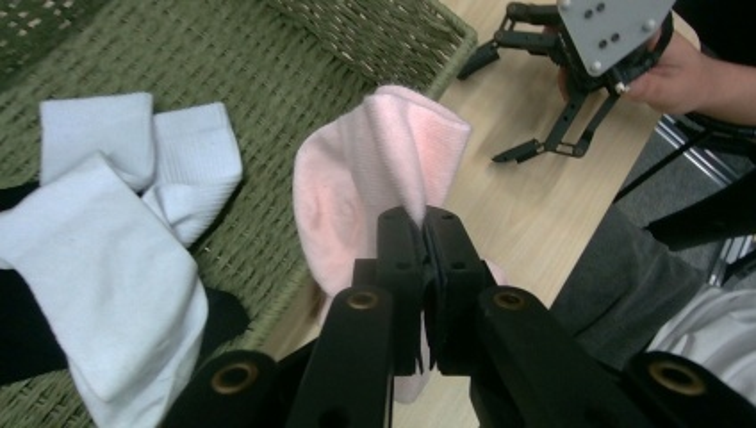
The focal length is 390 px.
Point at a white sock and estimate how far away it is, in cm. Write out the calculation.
Position in the image: (198, 172)
Edge pixels: (183, 242), (204, 105)
Span in pixels = √((204 − 183)² + (242 − 105)²) = 139 px
Physical span ≈ 10.1 cm
Depth = focal length × physical span ÷ span in pixels = 390 × 10.1 ÷ 139 = 28.3 cm
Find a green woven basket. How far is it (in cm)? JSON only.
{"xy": [287, 57], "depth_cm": 31.4}
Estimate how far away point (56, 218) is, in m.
0.23
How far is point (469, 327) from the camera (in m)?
0.08
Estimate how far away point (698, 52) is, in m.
0.29
